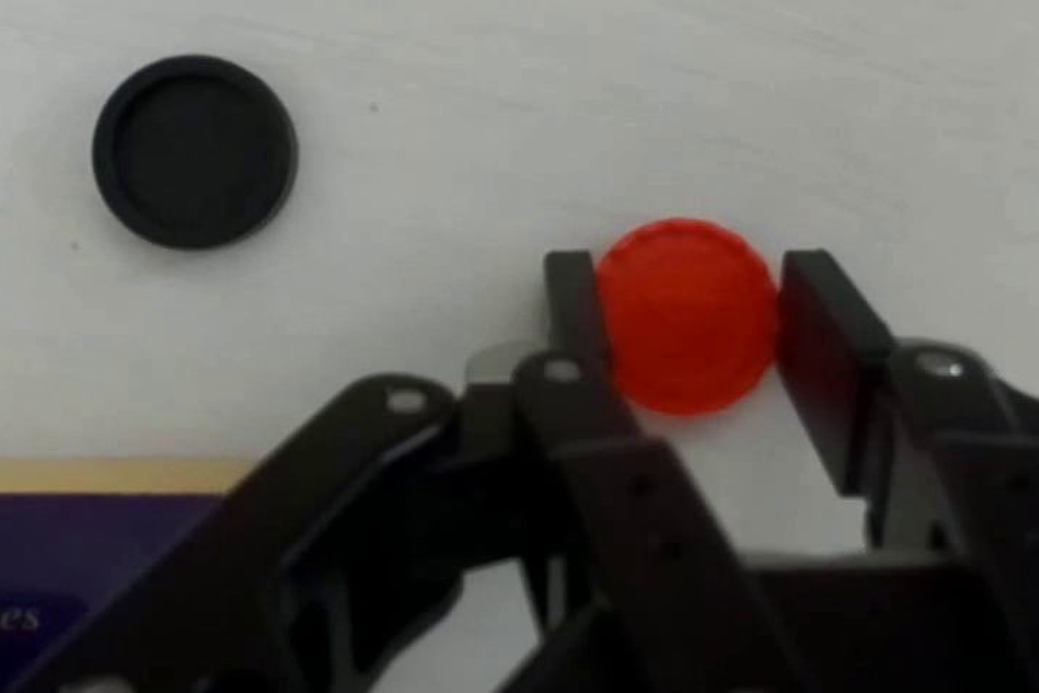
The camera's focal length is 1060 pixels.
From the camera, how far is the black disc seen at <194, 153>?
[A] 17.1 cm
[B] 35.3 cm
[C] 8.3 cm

A

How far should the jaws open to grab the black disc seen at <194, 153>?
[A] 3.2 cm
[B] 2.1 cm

A

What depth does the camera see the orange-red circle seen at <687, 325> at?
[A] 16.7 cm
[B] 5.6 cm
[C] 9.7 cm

A

